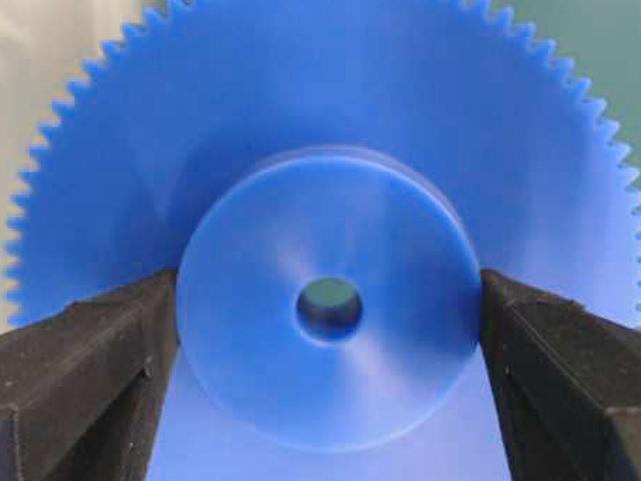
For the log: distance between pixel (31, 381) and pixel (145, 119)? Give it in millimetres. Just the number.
77
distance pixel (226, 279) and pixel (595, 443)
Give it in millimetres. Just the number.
80
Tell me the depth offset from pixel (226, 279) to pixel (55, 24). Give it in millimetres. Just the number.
95
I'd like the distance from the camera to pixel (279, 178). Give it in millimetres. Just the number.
155
